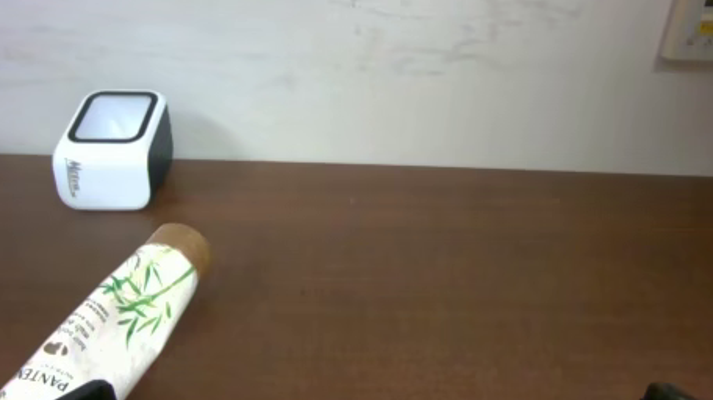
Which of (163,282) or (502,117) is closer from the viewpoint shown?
(163,282)

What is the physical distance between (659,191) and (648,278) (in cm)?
20.7

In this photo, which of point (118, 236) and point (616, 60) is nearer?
point (118, 236)

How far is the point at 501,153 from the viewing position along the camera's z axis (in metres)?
0.625

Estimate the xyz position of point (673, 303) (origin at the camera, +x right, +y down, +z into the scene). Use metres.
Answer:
(0.254, 0.083, 0.393)

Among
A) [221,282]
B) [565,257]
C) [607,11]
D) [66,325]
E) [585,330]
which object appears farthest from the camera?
[607,11]

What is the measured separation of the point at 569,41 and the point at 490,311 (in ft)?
1.131

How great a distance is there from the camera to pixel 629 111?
1.952 ft

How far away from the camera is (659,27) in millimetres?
551

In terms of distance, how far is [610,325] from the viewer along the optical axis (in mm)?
368

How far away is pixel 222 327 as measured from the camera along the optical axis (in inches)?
14.19

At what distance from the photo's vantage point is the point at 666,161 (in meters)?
0.623

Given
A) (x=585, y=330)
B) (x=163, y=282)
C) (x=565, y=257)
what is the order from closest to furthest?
(x=163, y=282)
(x=585, y=330)
(x=565, y=257)

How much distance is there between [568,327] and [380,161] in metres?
0.327

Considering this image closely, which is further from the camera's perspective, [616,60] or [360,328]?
[616,60]

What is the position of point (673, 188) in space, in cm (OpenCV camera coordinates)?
(38.0, -1.4, 59.5)

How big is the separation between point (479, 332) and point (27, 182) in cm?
51.0

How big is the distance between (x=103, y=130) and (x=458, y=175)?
38.7 centimetres

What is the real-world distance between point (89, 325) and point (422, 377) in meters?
0.202

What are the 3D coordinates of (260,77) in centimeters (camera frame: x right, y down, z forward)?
(-10.9, -13.9, 58.9)

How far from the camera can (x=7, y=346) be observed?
1.116 feet

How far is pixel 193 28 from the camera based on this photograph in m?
0.567

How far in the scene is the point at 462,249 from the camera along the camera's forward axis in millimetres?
461
